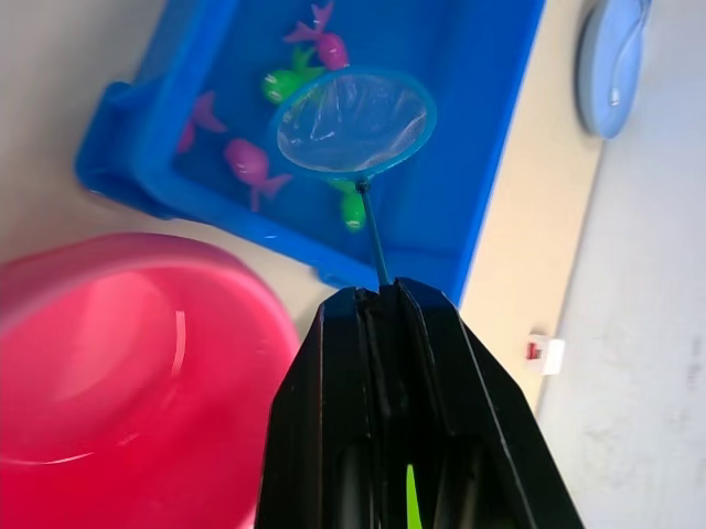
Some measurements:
How far is it from pixel column 562, row 273 over to pixel column 450, row 278?
A: 0.420 meters B: 0.591 meters
=> A
Estimate the camera's range to pixel column 614, row 106.
A: 1.217 meters B: 0.566 meters
=> B
From the camera's viewpoint, is pixel column 28, row 441 closer in than pixel column 450, row 278?
A: No B: Yes
=> B
